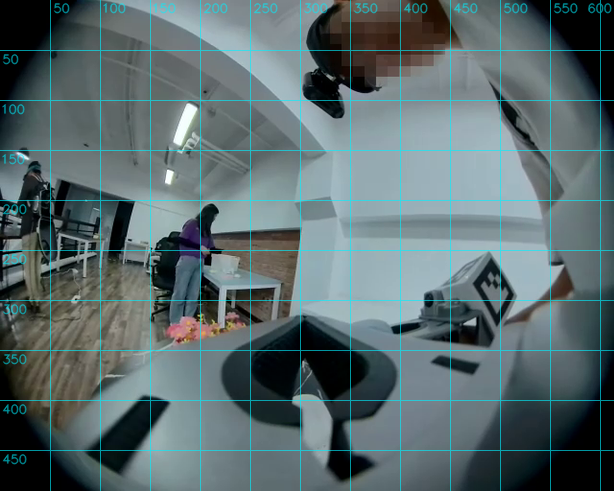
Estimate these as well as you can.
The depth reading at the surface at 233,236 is 2.88 m.
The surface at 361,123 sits 1.30 m from the camera.
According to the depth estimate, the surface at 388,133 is 1.11 m from the camera.
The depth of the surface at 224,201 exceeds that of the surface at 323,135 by 1.99 m.
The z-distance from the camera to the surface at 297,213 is 1.70 m.
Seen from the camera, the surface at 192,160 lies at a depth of 2.82 m.
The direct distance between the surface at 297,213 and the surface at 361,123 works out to 1.31 m.
